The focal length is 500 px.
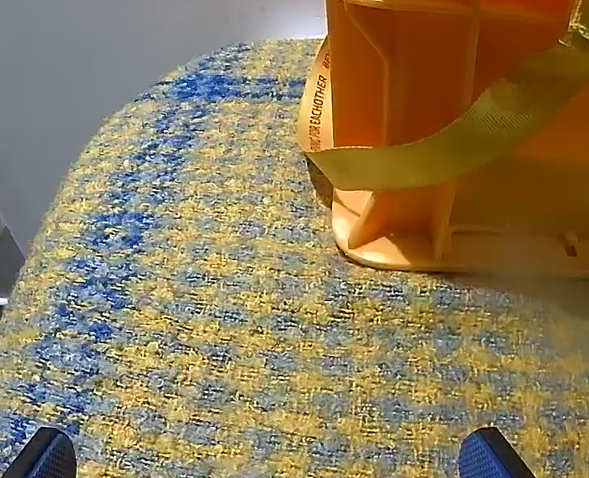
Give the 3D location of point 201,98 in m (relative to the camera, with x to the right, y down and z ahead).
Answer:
(-0.058, -0.091, 0.308)

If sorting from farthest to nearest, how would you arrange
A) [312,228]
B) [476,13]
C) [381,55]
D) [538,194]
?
[312,228] → [538,194] → [381,55] → [476,13]

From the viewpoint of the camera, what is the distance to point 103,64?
1.392ft

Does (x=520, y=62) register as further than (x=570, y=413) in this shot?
No

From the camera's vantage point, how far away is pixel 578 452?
0.460 feet

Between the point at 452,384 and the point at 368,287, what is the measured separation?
0.05 m

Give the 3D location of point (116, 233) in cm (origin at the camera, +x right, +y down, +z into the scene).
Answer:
(-8.3, -0.4, 22.5)

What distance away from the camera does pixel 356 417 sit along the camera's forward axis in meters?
0.16

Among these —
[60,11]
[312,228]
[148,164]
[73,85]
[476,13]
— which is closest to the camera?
[476,13]

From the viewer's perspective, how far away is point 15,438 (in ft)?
0.50

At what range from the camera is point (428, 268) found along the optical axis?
188mm

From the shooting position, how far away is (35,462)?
0.283 feet

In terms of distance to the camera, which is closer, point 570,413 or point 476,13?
point 476,13

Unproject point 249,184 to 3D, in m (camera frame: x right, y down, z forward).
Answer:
(-0.022, -0.026, 0.238)

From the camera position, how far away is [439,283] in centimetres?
18.7

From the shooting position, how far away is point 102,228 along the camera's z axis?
0.750 feet

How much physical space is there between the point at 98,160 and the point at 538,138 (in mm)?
229

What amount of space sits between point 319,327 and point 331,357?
1.3cm

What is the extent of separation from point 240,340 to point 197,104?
0.583 ft

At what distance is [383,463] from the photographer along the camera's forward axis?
0.14m

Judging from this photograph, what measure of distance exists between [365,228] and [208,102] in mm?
159

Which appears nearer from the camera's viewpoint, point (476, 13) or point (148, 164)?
point (476, 13)

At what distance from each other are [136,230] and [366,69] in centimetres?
12.9
